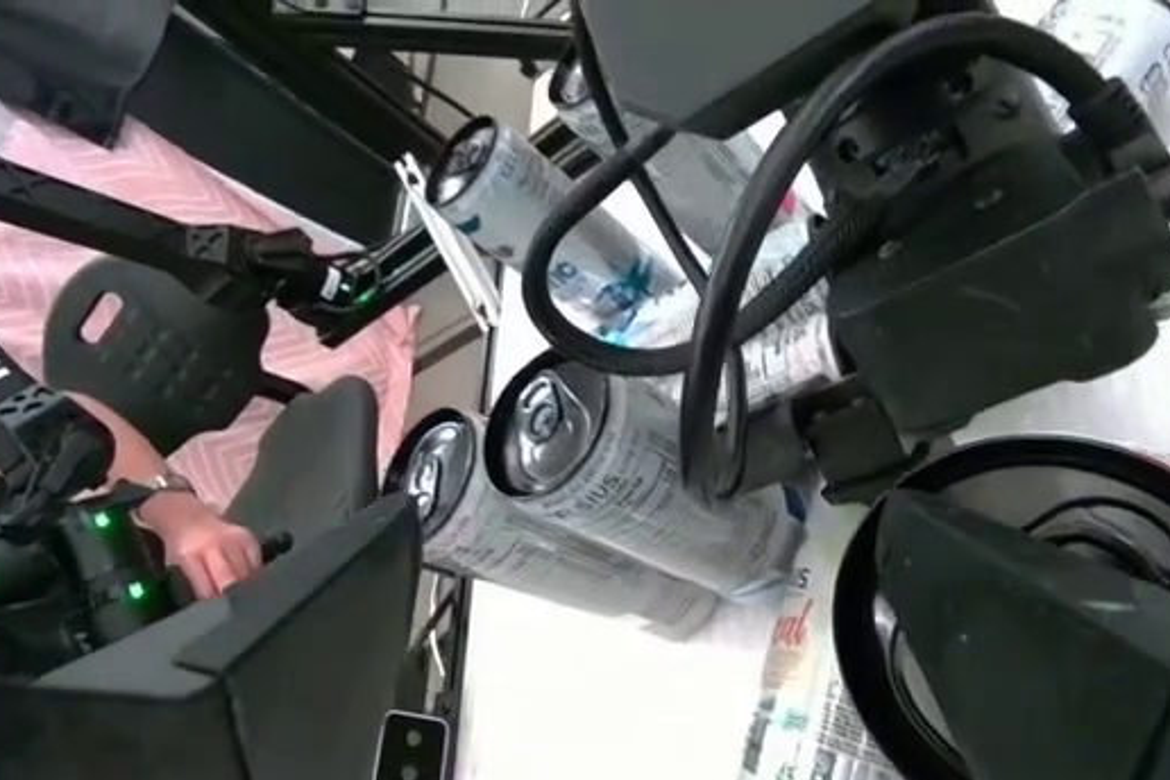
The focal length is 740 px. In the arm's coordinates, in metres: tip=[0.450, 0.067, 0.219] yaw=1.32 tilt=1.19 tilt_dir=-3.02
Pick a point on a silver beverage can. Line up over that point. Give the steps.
Silver beverage can: at (497, 184)
Where the gripper would land: (1071, 778)
Offset right in the image ≈ -0.110 m
Offset up in the image ≈ 0.247 m
Image right, in the arm's axes = (cos(yaw), sin(yaw)) = (cos(1.32), sin(1.32)) = (0.248, 0.969)
Image up, in the arm's axes = (-sin(yaw), cos(yaw)) = (-0.969, 0.248)
Move = offset right · image right + offset up · image up = -0.110 · (0.248, 0.969) + 0.247 · (-0.969, 0.248) = (-0.267, -0.045) m
Goal = tip + move = (0.450, 0.067) + (-0.267, -0.045) = (0.183, 0.022) m
Length of the move = √((-0.267)² + (-0.045)²) = 0.271 m
Lined up before moving (within 0.02 m)? 0.271 ≥ 0.02, so no
